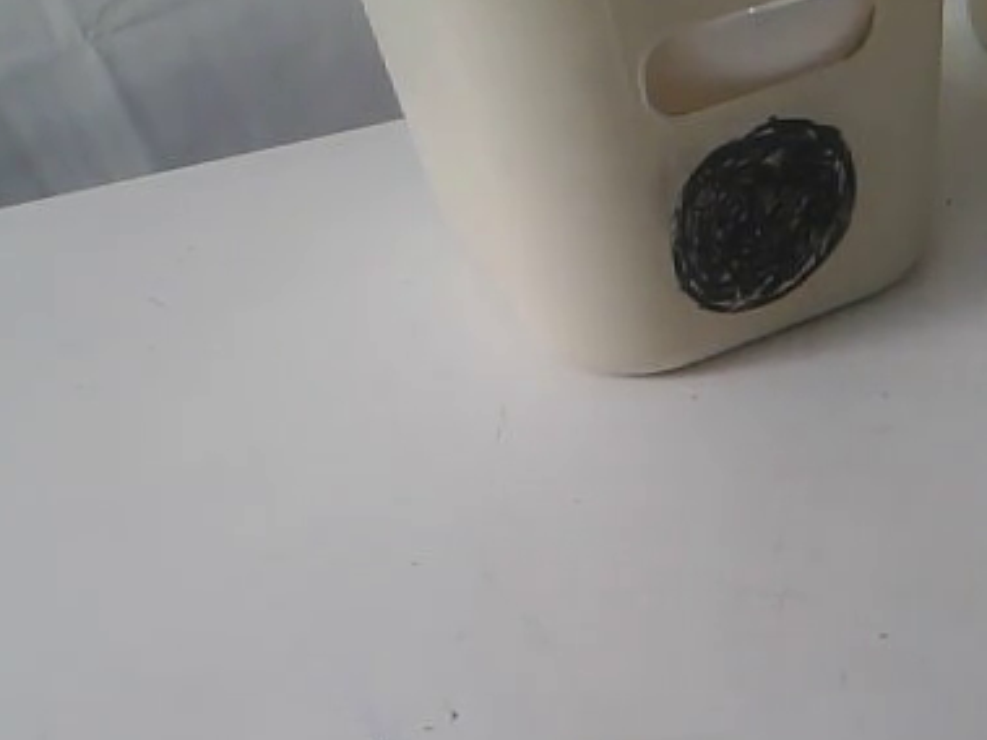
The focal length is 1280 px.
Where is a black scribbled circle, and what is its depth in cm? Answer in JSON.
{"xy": [764, 209], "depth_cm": 43.0}
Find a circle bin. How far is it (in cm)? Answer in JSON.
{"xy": [678, 136], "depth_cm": 39.9}
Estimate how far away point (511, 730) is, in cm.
34.4
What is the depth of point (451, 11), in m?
0.373
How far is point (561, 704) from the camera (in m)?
0.349
